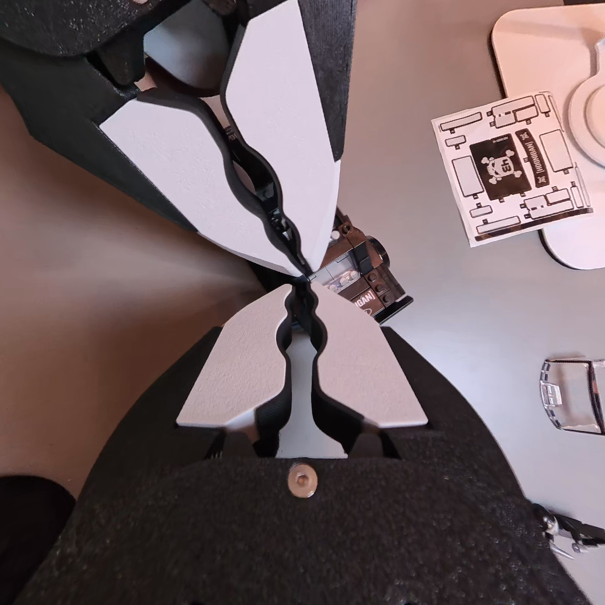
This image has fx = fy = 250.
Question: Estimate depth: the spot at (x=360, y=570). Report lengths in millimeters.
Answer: 39

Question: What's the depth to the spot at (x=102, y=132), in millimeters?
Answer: 73

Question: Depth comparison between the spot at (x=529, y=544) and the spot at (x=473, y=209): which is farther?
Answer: spot at (x=473, y=209)

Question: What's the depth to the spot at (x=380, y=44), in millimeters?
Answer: 209

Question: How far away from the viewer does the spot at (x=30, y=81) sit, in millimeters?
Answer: 64

